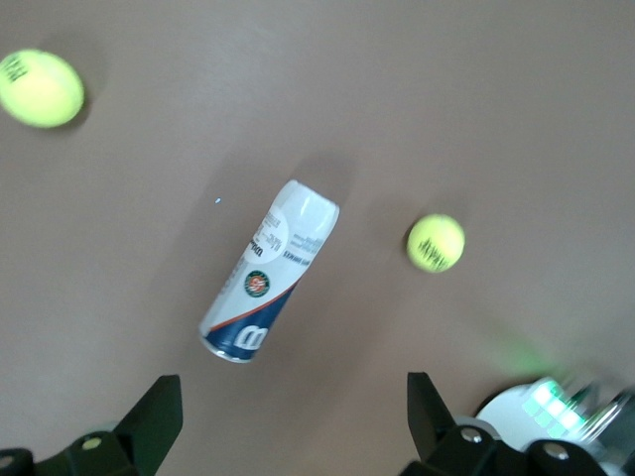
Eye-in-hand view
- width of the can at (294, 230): 6.9 cm
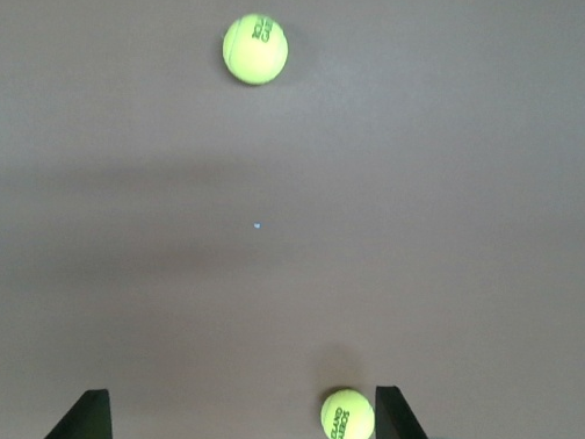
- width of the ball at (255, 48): 6.6 cm
